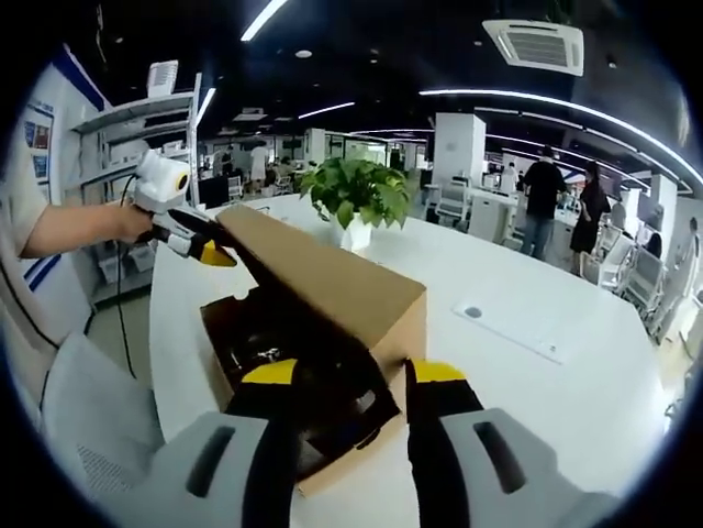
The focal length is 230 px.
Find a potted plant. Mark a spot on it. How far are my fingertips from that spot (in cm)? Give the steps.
Where the fingertips would meet: pixel (371, 354), depth ~ 12.8 cm
Potted plant: pixel (357, 195), depth ~ 65.2 cm
Ahead = object depth - fingertip depth = 65.2 - 12.8 = 52.4 cm
Right of the fingertips ~ 0.5 cm
Down from the fingertips ~ -24.3 cm
Straight-line distance = sqrt(ahead**2 + right**2 + down**2) = sqrt(52.4**2 + 0.5**2 + (-24.3)**2) = 57.8 cm
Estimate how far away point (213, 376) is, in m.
0.280
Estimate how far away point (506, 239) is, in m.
2.591
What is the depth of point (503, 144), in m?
4.777
